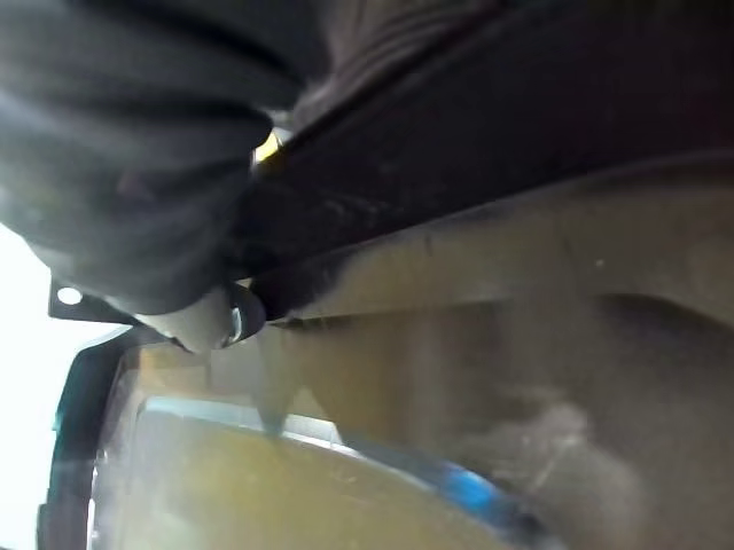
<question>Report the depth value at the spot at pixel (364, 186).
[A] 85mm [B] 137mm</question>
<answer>A</answer>
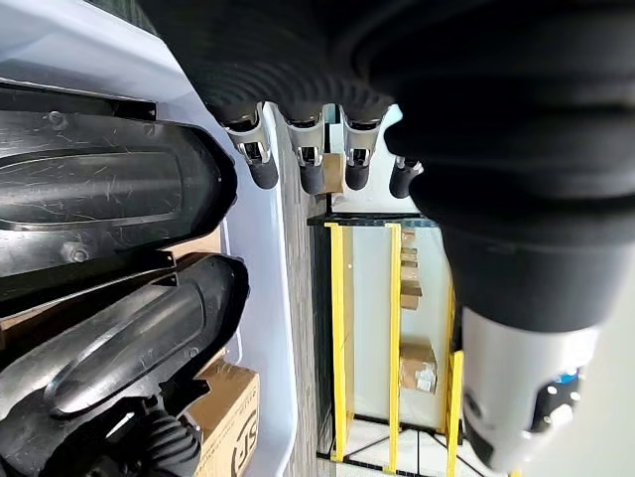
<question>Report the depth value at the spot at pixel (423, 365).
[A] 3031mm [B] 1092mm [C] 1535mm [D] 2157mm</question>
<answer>C</answer>
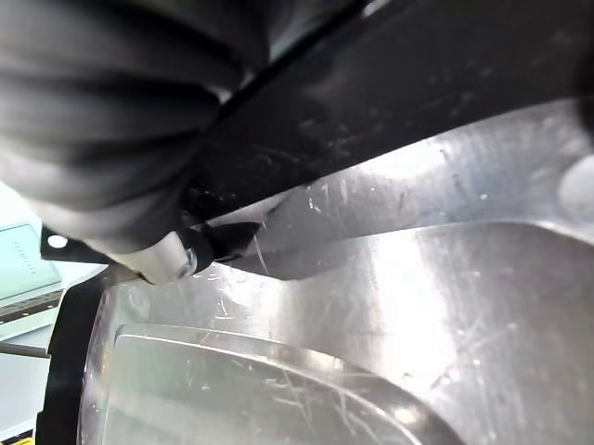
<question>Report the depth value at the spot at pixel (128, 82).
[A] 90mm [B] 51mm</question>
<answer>B</answer>
